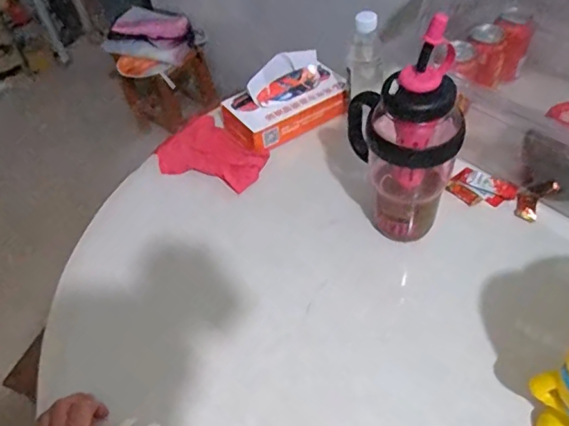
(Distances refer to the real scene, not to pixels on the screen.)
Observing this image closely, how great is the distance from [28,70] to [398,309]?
2.451 meters

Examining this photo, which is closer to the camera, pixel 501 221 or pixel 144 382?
pixel 144 382

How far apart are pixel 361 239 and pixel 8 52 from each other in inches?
93.03

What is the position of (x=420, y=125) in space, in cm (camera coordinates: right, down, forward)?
(15.0, -9.6, 55.9)

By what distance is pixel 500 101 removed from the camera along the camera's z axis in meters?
0.761

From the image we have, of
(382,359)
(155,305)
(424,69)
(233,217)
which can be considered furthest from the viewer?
(233,217)

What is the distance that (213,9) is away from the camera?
1694 mm

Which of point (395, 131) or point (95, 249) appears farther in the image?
point (95, 249)

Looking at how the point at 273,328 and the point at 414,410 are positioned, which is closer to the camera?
the point at 414,410

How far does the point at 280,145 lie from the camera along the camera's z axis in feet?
2.744

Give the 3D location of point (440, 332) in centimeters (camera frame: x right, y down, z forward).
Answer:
(18.8, 14.3, 61.3)

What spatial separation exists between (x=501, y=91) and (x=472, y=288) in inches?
12.41

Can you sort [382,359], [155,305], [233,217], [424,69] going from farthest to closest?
[233,217] → [155,305] → [382,359] → [424,69]

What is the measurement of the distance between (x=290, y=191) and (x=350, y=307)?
0.211 metres

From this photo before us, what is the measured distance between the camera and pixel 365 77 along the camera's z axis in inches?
30.77

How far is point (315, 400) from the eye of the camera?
59.1cm

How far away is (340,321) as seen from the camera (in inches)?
25.12

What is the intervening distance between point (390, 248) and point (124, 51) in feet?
4.758

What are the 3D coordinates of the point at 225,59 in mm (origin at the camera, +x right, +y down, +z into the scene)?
(-212, -552, 1835)

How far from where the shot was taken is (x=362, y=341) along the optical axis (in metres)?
0.623

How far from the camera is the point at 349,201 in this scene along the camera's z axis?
2.456 ft

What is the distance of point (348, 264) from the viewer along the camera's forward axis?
2.240 feet

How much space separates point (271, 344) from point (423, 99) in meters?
0.338
